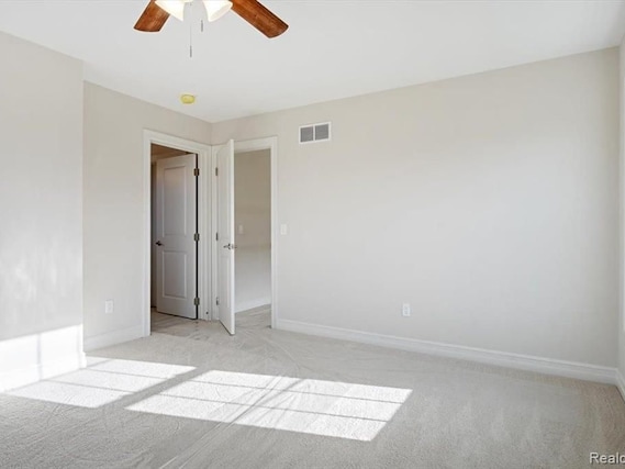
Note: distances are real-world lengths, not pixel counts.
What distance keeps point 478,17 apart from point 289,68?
148 centimetres

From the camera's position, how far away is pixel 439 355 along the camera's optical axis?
3.51 meters

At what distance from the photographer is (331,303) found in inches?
162

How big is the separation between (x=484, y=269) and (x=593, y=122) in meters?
1.35

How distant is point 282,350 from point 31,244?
2.20 m

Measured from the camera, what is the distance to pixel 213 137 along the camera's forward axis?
4.96 m

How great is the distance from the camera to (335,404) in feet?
8.31

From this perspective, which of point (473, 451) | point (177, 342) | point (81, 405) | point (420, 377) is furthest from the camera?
point (177, 342)

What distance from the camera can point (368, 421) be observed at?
7.61 ft

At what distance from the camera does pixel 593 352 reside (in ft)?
9.68

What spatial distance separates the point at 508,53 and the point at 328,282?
101 inches

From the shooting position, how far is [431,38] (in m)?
2.80

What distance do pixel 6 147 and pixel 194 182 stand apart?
2.29m

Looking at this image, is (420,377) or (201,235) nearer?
(420,377)

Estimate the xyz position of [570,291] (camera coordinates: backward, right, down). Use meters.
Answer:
(-3.02, 1.96, 0.43)

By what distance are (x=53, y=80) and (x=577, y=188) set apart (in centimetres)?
408

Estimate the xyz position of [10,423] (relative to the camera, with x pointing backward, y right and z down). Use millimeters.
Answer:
(-2261, -1751, 1095)

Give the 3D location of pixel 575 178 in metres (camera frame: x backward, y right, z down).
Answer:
(-3.00, 1.98, -0.42)

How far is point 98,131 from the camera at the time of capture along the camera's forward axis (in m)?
3.67

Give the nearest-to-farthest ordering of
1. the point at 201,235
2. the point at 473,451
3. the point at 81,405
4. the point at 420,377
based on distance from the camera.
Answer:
the point at 473,451 → the point at 81,405 → the point at 420,377 → the point at 201,235

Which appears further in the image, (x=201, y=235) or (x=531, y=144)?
(x=201, y=235)

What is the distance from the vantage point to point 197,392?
2693 millimetres

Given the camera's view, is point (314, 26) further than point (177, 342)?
No
